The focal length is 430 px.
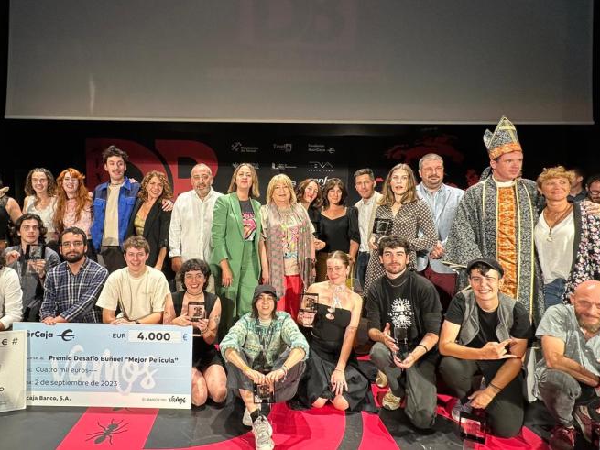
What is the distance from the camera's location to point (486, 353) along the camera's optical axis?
261 centimetres

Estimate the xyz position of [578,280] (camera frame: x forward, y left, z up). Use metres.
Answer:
(2.91, -1.71, -0.35)

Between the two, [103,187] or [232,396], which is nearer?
[232,396]

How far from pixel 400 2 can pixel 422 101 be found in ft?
3.99

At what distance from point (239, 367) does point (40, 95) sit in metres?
4.63

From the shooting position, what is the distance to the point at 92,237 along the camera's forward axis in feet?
12.6

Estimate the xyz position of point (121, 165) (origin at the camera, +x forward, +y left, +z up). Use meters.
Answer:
(3.77, 1.65, 0.55)

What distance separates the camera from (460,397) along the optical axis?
2.75 metres

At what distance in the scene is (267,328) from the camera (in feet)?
9.04

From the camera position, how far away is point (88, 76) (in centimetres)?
513

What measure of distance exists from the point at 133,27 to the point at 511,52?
4.66m

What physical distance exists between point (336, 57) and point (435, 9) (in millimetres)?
1285

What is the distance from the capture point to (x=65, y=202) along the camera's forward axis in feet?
12.5

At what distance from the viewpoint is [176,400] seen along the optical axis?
105 inches

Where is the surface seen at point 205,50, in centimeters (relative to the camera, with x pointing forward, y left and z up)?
(529, 120, 220)

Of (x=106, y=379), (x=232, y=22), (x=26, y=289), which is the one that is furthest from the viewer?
(x=232, y=22)

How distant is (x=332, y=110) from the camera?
5.52m

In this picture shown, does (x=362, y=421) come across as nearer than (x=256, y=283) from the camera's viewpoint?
Yes

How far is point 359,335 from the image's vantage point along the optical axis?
3.95m

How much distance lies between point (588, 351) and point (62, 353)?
3.02 m

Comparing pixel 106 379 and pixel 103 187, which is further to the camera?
pixel 103 187

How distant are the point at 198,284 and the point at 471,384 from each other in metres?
1.81

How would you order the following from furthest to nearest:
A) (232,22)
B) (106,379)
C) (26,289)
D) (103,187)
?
(232,22), (103,187), (26,289), (106,379)
